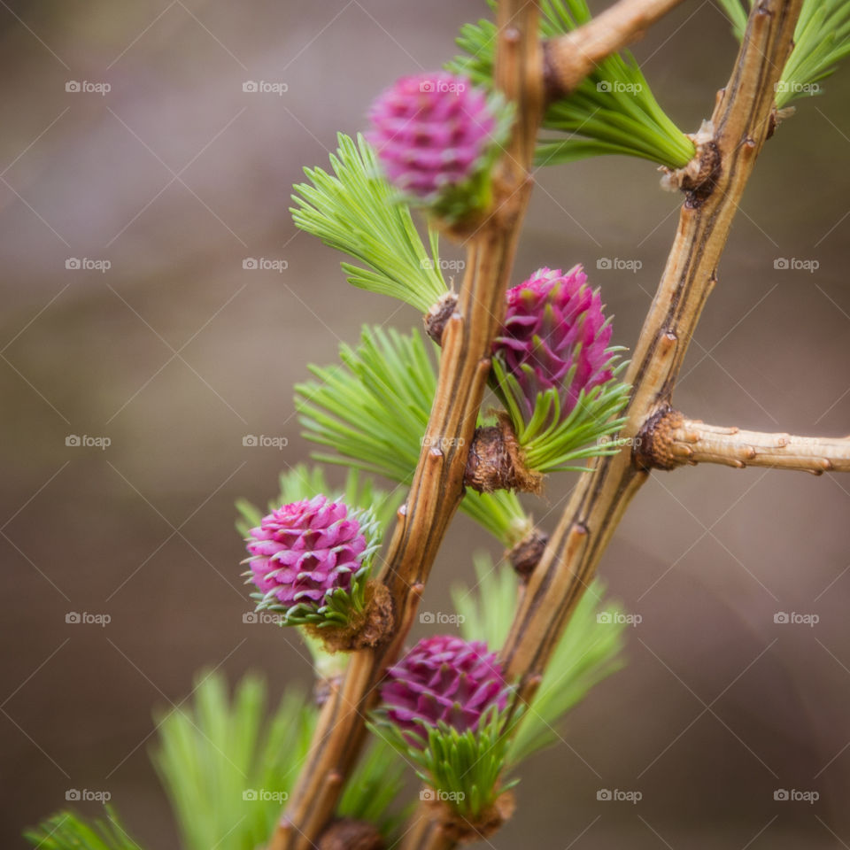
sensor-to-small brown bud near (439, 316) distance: 104 millimeters
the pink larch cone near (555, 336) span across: 10 millimeters
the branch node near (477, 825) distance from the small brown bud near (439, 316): 50 millimeters
